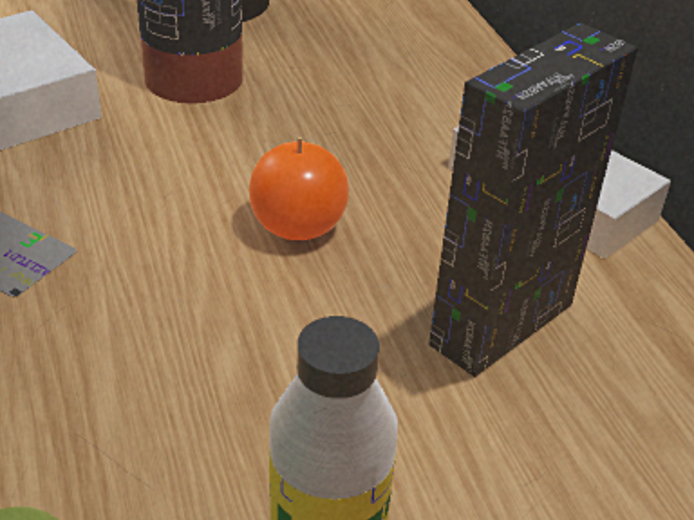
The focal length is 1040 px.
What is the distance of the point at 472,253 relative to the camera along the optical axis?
52.5 cm

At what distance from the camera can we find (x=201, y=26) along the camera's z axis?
2.412 ft

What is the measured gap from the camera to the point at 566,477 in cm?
51.8

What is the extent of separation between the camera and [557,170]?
0.513 metres

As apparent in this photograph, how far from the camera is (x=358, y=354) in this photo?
37.3cm

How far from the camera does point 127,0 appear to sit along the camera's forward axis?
896 millimetres

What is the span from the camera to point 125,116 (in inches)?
29.76

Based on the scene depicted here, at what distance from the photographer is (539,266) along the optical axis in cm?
55.5

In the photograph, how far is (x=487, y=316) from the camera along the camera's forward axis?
53.9 centimetres
